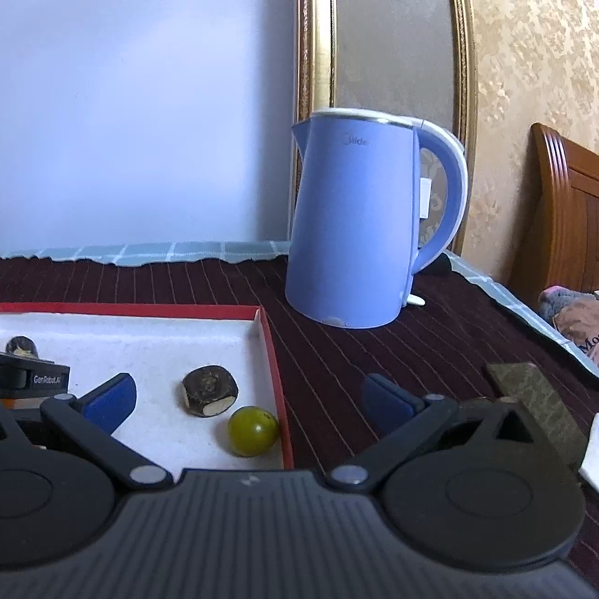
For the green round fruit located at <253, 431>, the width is 3 cm.
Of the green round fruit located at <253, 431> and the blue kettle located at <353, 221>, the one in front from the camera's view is the green round fruit.
